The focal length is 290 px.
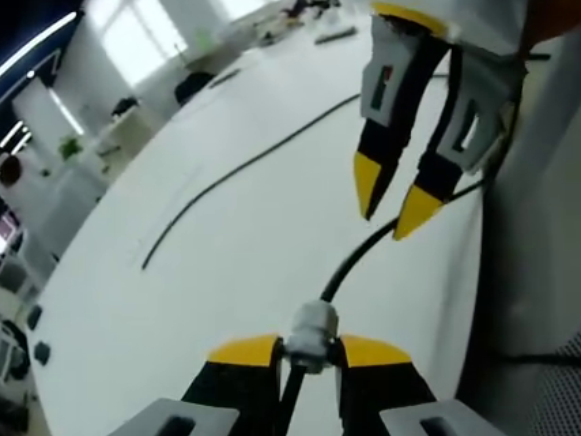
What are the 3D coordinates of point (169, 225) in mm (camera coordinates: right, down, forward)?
(-234, 16, 522)

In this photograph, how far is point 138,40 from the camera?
2616 mm

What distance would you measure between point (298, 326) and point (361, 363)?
0.137ft

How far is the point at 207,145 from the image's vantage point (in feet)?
2.309

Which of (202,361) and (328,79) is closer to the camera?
(202,361)

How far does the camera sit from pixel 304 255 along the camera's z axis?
331 mm

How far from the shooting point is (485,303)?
210 millimetres

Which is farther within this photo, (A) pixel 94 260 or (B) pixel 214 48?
(B) pixel 214 48

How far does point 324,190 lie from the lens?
38.7 centimetres

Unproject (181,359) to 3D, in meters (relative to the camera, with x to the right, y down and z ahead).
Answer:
(-0.137, 0.175, 0.310)

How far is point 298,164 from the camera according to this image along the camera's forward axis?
17.87 inches

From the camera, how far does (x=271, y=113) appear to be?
643mm

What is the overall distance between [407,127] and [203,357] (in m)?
0.313

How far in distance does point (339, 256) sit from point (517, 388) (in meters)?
0.222

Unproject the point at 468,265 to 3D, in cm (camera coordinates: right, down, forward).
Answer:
(16.4, 4.5, 22.7)

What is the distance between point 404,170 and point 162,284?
1.294 feet

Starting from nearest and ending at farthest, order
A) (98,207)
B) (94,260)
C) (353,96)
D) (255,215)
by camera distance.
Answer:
(255,215), (353,96), (94,260), (98,207)

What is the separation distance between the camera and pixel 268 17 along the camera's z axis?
1.289m

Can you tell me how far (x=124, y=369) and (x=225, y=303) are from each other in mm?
212

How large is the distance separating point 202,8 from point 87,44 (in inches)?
89.33

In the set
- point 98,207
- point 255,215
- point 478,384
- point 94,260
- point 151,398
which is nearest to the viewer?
point 478,384

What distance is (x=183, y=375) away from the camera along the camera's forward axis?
294 millimetres

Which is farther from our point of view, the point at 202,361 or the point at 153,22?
the point at 153,22
